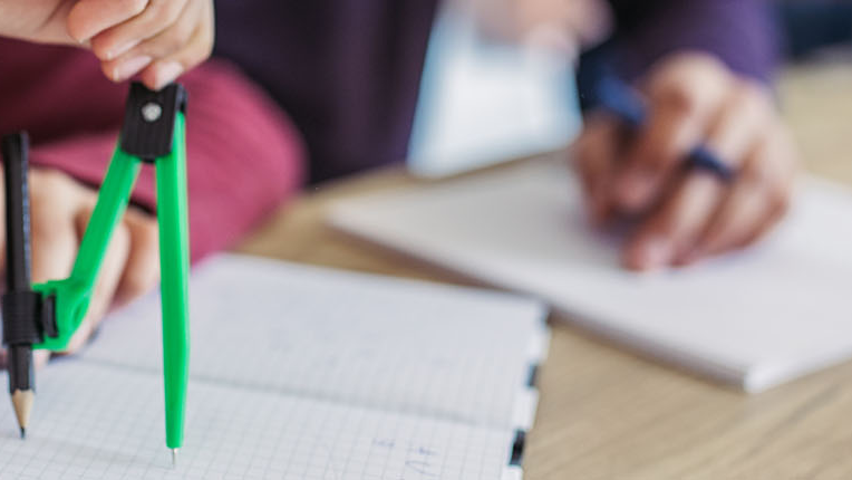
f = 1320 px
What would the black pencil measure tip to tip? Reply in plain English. The estimated length of the black pencil is 9.7 cm.
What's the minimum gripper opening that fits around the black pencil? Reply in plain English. The physical width of the black pencil comes out to 0.6 cm.
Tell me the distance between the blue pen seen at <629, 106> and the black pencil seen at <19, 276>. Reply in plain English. The distance of the blue pen seen at <629, 106> from the black pencil seen at <19, 276> is about 37.5 cm.
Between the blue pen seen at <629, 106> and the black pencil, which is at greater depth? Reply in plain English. When the blue pen seen at <629, 106> and the black pencil are compared by camera distance, the farther is the blue pen.
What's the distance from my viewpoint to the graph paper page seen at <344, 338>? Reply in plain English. In camera coordinates, the graph paper page seen at <344, 338> has a depth of 50.7 cm.
